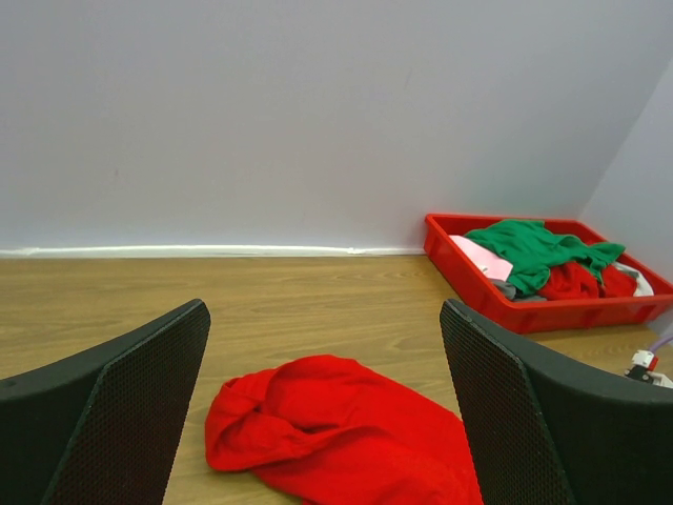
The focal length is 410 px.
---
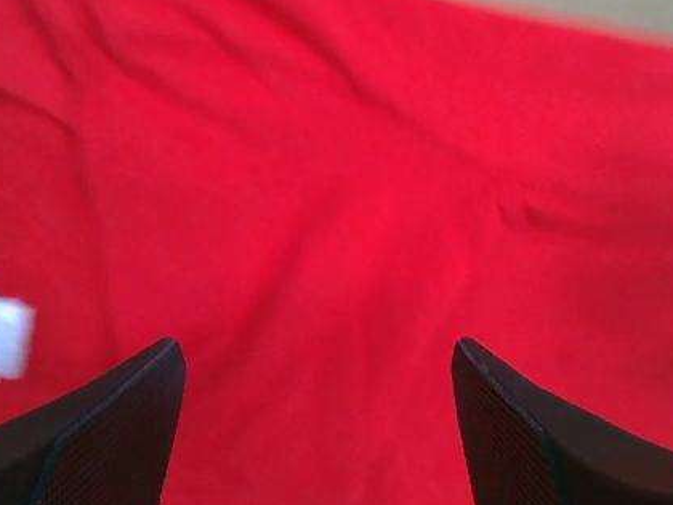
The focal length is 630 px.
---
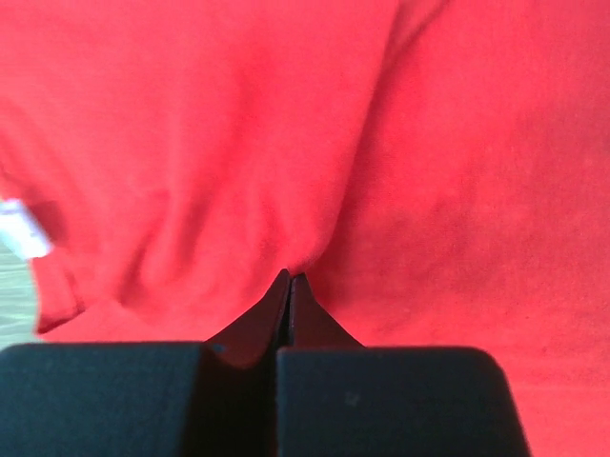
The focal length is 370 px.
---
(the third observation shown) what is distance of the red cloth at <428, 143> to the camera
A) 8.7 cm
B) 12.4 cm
B
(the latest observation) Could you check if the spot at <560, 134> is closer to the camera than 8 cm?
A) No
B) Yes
A
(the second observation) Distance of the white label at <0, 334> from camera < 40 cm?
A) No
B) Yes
B
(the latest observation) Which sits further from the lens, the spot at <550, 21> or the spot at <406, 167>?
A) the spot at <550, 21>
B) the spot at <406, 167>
B
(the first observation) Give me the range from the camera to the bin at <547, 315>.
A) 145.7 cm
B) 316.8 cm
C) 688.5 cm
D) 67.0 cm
D
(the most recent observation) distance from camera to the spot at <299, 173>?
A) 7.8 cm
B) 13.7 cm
B
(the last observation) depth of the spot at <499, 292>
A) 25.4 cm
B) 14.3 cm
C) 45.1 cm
B
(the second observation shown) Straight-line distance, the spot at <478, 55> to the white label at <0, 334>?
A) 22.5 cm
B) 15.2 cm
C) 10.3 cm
A
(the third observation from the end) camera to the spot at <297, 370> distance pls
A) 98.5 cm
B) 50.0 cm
B
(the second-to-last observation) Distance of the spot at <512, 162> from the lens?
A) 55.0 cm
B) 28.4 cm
B
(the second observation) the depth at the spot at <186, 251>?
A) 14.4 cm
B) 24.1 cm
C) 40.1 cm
B
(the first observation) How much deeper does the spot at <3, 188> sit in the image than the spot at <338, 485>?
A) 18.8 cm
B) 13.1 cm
A
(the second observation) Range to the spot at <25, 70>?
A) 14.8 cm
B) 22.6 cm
B
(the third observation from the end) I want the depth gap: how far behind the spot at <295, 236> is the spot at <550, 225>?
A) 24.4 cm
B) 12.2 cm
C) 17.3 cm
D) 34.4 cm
C
